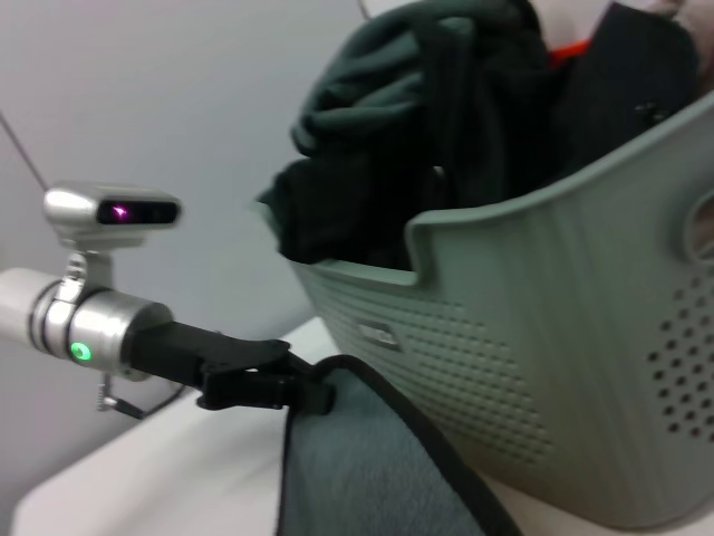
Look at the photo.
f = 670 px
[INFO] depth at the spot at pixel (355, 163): 17.6 inches.
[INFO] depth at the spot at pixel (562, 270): 11.0 inches.
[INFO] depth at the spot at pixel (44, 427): 28.4 inches.
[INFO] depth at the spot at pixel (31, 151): 26.7 inches.
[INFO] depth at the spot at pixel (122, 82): 27.5 inches.
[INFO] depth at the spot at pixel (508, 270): 11.4 inches.
